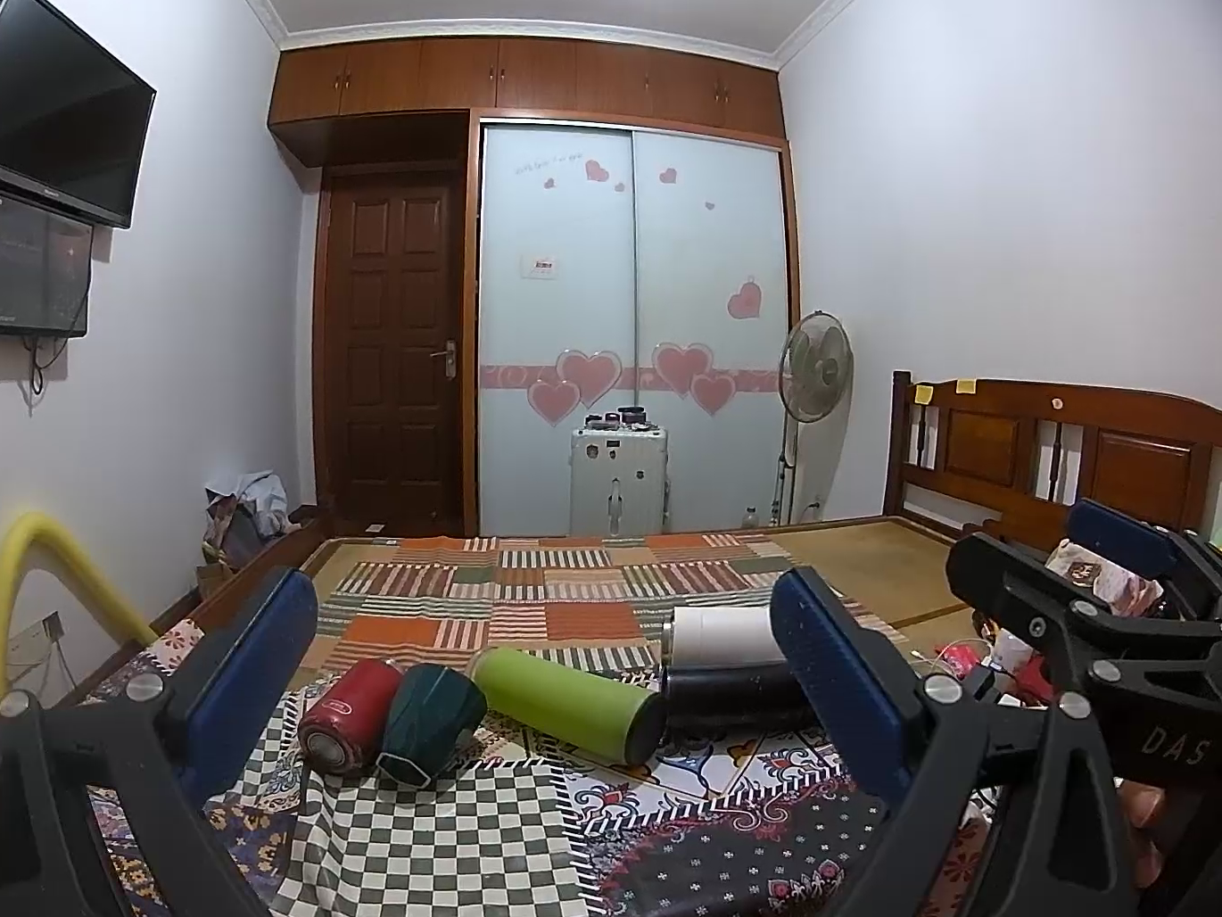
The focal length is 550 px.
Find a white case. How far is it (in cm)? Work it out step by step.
Pixel: (615, 469)
Opposite edges: (570, 482), (666, 483)
Apparent size = √((666 - 570)² + (483 - 482)²) = 96 px
Physical size ≈ 35.8 cm
Distance from the camera = focal length × physical size / apparent size = 550 × 35.8 / 96 = 205.1 cm
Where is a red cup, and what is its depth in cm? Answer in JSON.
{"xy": [343, 727], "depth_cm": 33.2}
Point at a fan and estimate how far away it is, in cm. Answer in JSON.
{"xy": [813, 373], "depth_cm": 187.9}
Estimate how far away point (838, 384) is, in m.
1.903
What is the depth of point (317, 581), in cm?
117.3
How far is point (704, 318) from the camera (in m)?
2.374
